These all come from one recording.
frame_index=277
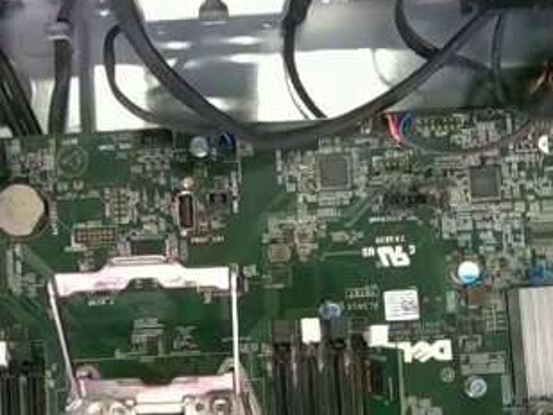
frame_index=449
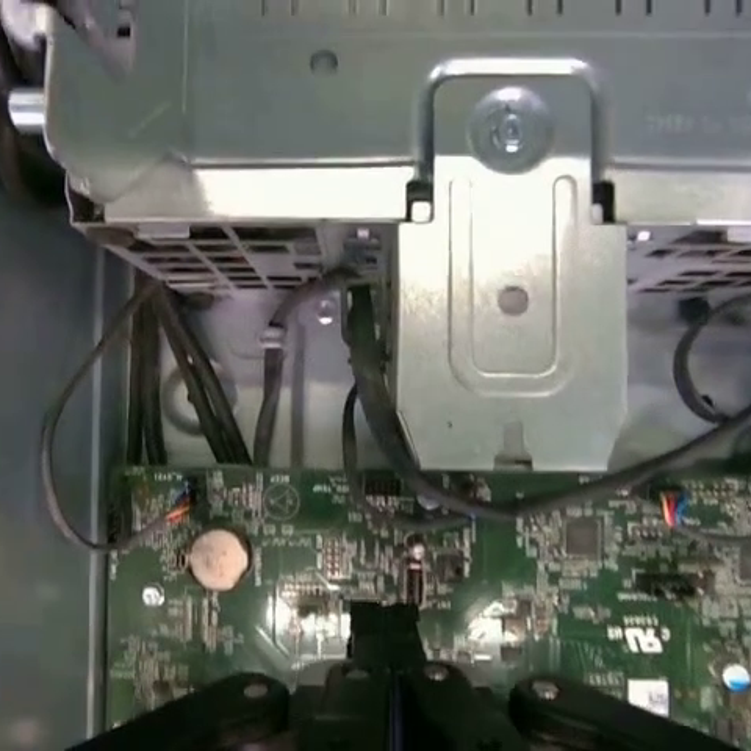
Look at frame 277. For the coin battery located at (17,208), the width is 0.022m.
